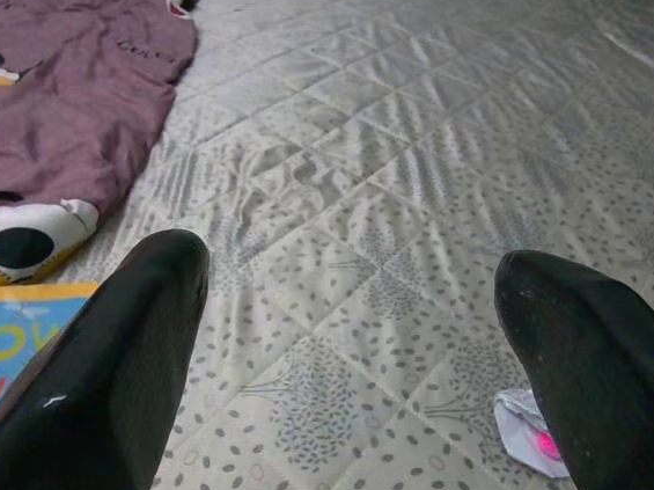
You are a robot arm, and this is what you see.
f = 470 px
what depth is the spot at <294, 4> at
34.9 in
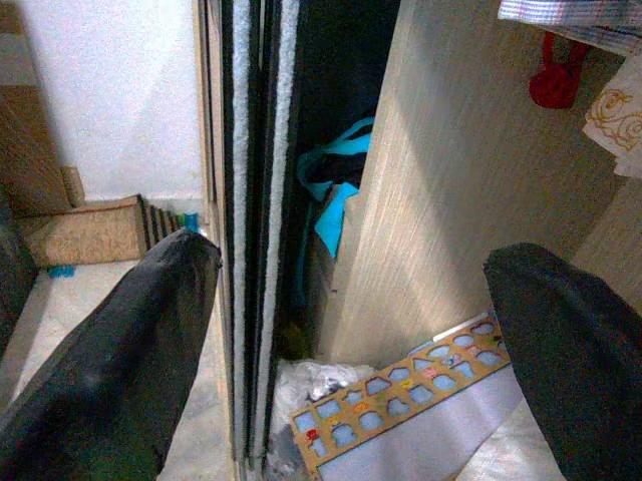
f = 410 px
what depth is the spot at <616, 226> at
21.1 in
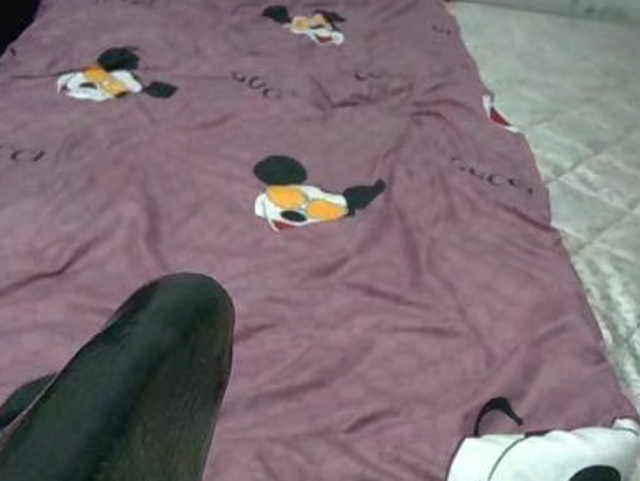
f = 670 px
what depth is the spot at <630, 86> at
40.9 in
